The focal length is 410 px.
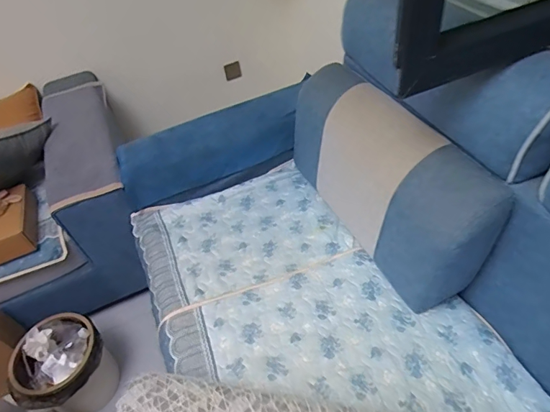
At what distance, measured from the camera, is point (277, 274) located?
1116 mm

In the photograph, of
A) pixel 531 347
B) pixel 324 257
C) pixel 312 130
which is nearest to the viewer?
pixel 531 347

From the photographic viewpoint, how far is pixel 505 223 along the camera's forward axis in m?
0.829

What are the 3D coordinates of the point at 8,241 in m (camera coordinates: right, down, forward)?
(-0.824, 0.111, 1.255)

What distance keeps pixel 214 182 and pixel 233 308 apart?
477mm

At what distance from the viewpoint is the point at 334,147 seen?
1.091 m

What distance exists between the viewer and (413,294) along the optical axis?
946 millimetres

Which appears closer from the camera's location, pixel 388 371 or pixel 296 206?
pixel 388 371

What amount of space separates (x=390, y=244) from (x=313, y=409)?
16.91 inches

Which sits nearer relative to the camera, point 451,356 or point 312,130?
point 451,356

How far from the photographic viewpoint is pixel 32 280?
1343 millimetres

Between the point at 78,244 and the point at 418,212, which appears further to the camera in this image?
the point at 78,244

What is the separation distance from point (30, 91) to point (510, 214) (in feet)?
5.725

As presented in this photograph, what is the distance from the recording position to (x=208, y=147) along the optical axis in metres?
1.322

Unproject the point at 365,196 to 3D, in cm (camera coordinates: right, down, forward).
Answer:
(23.1, -2.4, 103.8)

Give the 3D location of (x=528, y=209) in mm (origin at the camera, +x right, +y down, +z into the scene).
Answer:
(489, 7, 783)

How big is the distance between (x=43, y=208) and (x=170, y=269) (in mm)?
549

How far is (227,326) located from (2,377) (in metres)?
0.774

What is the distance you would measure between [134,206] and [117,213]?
0.055 meters

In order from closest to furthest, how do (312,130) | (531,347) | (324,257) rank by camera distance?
(531,347) < (324,257) < (312,130)

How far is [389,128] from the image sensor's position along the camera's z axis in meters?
0.925

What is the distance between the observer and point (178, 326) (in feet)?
3.394

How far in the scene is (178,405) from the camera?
2.459ft
